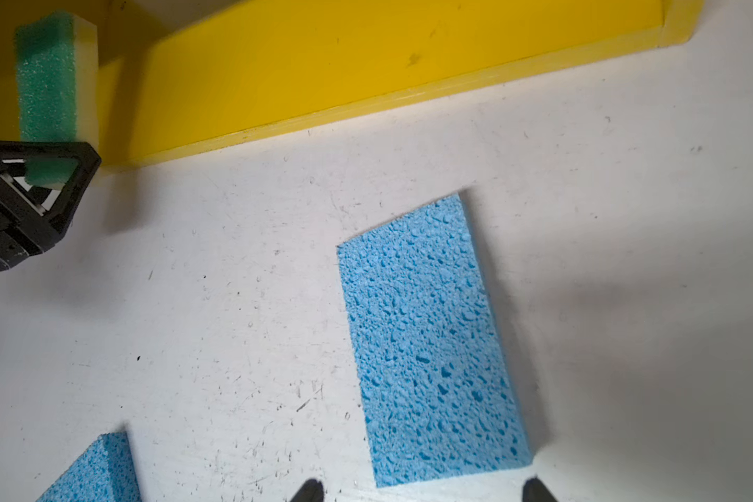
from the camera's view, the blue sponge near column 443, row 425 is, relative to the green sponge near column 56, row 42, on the right.
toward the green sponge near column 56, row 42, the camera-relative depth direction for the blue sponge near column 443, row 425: farther
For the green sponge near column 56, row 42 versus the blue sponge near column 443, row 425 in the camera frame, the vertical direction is up.
